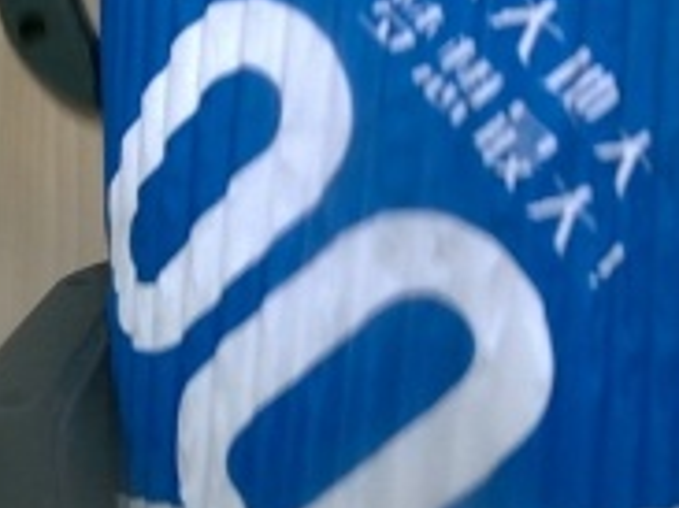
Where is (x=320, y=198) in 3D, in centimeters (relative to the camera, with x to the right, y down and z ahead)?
(-0.1, -0.4, 6.2)

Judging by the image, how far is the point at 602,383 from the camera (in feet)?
0.204

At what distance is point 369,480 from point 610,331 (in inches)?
0.85

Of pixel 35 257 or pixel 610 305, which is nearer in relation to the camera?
pixel 610 305

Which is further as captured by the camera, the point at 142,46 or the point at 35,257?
the point at 35,257

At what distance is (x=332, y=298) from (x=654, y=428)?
0.027m

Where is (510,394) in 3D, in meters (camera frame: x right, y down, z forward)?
(0.013, 0.011, 0.061)

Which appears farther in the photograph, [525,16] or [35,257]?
[35,257]

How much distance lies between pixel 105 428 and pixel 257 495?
0.064 feet

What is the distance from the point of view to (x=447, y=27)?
6.0 cm

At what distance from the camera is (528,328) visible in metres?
0.061

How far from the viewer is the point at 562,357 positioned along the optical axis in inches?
2.42

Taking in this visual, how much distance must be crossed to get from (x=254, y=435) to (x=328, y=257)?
16 mm

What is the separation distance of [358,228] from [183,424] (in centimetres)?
2.3

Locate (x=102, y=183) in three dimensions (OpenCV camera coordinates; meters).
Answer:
(-0.065, -0.019, 0.221)

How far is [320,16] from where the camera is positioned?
62 mm

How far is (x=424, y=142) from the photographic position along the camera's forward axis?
61 mm

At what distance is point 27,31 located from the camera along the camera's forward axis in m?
0.090

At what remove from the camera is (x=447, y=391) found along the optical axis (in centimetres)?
6.1

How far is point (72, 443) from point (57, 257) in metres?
0.149

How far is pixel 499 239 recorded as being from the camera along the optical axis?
0.061 meters
